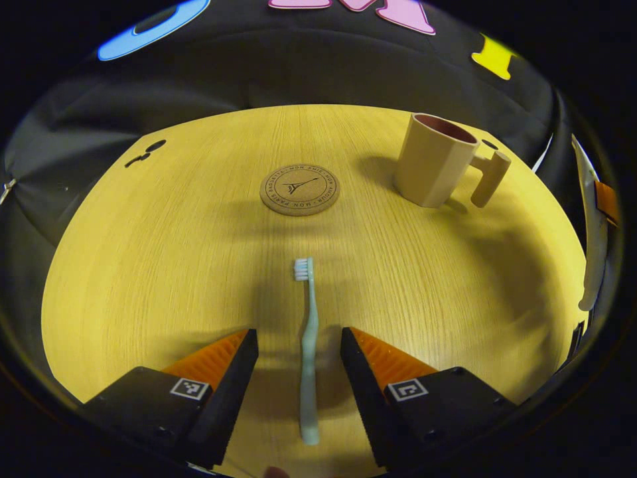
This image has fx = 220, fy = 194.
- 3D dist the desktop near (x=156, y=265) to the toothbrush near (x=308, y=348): 6.6 inches
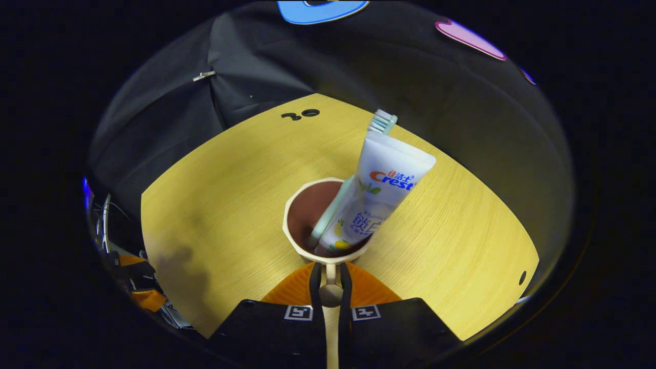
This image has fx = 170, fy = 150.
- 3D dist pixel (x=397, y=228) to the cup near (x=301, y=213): 6.4 inches
